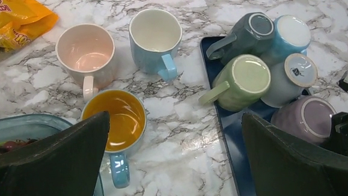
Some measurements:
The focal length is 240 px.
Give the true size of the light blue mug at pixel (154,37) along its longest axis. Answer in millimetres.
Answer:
It comes to about 116 millimetres.
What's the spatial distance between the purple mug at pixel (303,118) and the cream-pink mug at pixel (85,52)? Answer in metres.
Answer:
The distance is about 0.407 metres.
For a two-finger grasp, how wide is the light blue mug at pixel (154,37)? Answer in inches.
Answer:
About 2.9 inches across.
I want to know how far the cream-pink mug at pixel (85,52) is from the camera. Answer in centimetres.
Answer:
I'd say 43.7 centimetres.
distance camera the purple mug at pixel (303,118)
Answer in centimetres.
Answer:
39.8 centimetres or so.
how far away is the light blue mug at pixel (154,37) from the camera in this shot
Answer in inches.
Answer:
That's 15.4 inches.
